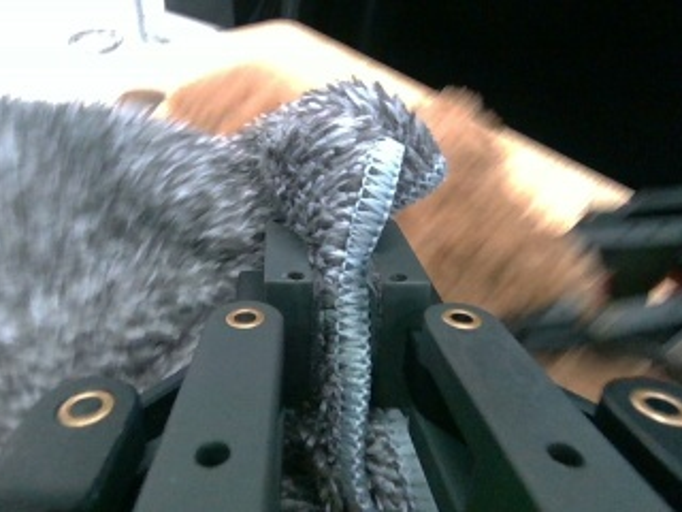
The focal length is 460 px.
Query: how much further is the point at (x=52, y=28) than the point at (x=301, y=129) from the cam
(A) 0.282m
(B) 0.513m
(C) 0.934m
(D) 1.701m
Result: (D)
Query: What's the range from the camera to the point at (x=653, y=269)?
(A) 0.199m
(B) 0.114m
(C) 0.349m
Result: (A)
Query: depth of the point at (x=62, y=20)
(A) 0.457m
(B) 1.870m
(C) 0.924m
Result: (B)
